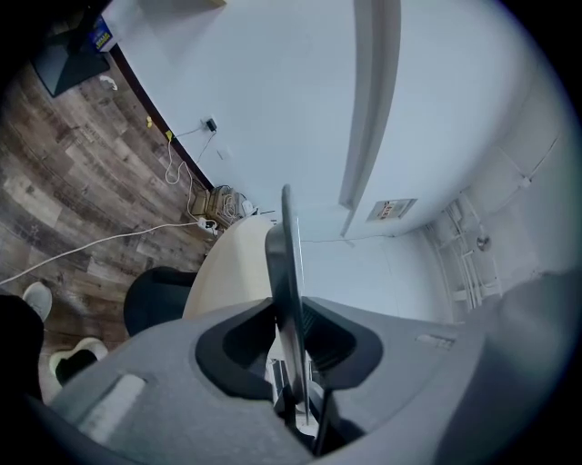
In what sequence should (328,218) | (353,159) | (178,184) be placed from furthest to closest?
(328,218) → (353,159) → (178,184)

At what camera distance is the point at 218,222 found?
1.106m

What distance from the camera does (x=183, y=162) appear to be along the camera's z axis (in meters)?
0.905

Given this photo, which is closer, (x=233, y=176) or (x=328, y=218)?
(x=233, y=176)

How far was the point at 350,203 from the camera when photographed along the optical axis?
152.0cm

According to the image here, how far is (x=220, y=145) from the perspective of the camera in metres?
0.864

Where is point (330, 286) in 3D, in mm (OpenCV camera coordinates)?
(607, 788, 1818)

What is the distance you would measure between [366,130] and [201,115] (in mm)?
1145

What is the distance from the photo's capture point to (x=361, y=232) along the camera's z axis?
1.899 metres

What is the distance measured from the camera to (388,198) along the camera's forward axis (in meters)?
1.230

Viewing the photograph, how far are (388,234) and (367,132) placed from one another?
1.808 metres

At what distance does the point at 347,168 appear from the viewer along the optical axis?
1103 millimetres

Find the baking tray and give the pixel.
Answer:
(289, 263)

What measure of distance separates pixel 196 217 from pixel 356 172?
1459 mm

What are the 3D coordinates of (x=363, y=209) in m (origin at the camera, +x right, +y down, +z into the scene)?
(0.832, -0.240, 1.388)

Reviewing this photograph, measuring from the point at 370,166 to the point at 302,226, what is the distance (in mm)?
1114

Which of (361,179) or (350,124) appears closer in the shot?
(350,124)

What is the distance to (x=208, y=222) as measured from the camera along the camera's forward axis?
1.045 meters
